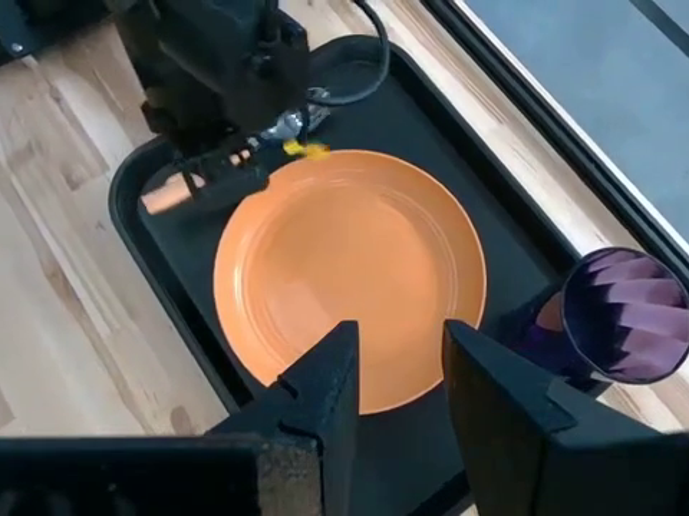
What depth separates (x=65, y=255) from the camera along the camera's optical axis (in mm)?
468

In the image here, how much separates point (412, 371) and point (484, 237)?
0.533ft

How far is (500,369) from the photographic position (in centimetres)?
7.8

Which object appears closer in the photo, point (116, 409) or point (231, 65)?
point (231, 65)

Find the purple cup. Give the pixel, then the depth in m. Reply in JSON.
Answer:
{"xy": [626, 316], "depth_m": 0.333}

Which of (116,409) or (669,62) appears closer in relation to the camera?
(116,409)

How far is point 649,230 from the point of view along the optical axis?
466 millimetres

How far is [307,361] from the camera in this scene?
0.080 metres

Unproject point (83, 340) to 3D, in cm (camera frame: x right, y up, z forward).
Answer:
(-24.5, -7.8, 44.5)

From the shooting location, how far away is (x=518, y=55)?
1.563 m

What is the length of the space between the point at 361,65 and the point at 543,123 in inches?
8.51

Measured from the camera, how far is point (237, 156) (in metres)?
0.338

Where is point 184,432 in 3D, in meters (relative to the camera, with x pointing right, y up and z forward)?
(-0.144, -0.157, 0.423)

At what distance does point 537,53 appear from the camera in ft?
5.145

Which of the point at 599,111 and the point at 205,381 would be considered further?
the point at 599,111

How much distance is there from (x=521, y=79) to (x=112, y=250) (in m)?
0.476

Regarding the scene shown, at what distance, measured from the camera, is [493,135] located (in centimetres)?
51.2

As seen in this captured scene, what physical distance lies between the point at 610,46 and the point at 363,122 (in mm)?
1526
